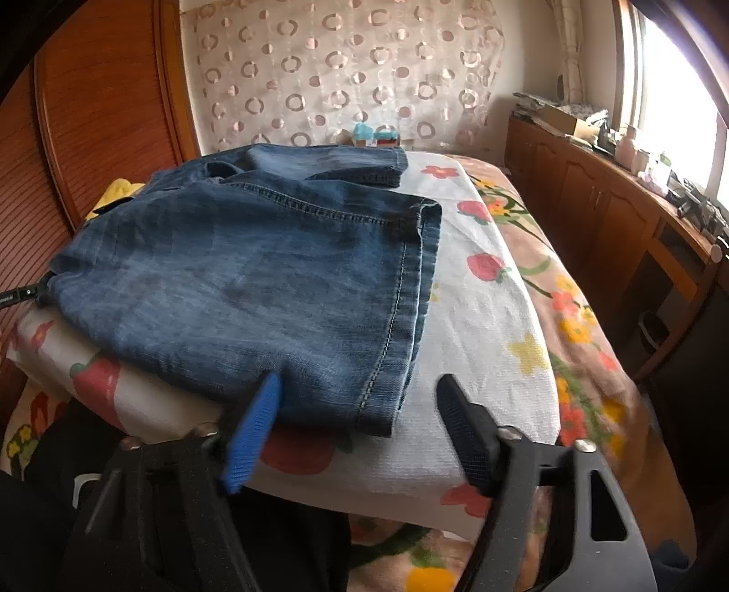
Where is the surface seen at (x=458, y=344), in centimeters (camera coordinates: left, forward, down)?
(-5.9, 15.4, 2.5)

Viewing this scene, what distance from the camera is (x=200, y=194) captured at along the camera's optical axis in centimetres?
23.2

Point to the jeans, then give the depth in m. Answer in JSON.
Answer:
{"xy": [237, 273], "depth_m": 0.198}

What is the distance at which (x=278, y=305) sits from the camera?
17.4 centimetres

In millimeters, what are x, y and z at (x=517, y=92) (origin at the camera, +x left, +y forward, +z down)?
(-1170, 1352, -1517)

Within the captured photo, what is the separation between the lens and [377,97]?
1.613 metres

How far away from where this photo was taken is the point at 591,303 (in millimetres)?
984

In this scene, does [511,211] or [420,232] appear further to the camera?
[511,211]

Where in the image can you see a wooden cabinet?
(606, 219)

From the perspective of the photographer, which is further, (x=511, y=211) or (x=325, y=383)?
(x=511, y=211)

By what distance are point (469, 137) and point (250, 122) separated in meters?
1.663

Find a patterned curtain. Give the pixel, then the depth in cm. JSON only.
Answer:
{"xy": [342, 78], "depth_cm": 150.9}

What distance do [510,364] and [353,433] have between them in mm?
95

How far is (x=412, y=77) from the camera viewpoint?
146.4cm

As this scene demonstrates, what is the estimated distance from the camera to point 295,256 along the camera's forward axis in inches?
8.37

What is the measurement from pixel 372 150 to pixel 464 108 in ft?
5.816

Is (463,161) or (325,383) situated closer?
(325,383)

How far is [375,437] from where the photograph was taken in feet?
0.387

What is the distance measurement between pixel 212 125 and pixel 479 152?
6.985 feet

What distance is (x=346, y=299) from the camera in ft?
0.581
